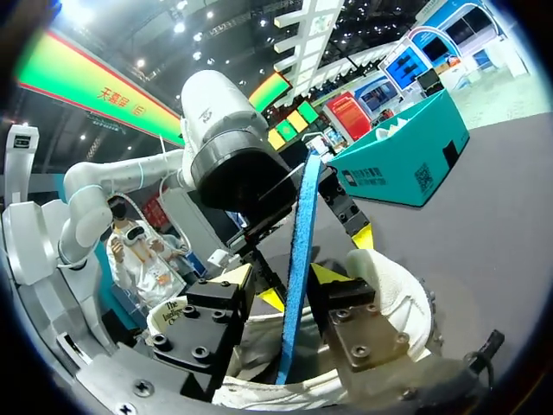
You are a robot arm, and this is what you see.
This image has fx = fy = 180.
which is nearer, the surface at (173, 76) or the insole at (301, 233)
The closer one is the insole at (301, 233).
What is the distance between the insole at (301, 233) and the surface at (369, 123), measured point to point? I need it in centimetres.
Approximately 769.7 cm.
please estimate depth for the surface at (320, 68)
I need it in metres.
It's about 6.749 m away.
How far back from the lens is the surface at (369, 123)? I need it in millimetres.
6223 mm or so.
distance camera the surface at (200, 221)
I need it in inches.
The surface at (200, 221) sits about 191.0 in away.
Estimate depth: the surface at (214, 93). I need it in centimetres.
21.3 cm from the camera.
